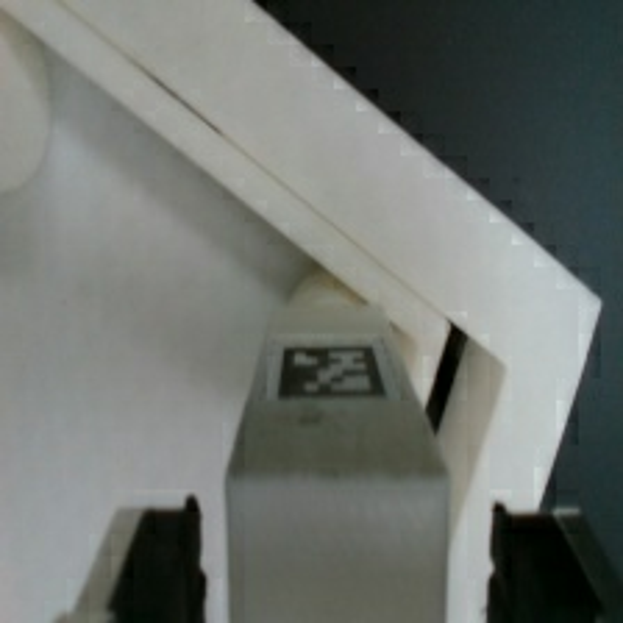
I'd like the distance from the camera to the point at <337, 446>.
Approximately 7.2 centimeters
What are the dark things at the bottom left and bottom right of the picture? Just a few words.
The gripper's fingers
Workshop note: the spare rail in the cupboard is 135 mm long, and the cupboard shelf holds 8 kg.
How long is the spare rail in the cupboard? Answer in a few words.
135 mm
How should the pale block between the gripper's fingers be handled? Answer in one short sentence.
Grip it evenly by its two sides and keep it clear of the white frame as you move it.
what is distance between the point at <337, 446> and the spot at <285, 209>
Approximately 5.7 centimeters
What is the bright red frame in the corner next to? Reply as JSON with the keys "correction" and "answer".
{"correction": "The frame is white, not red.", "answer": "Its outer edge is next to a dark surface."}
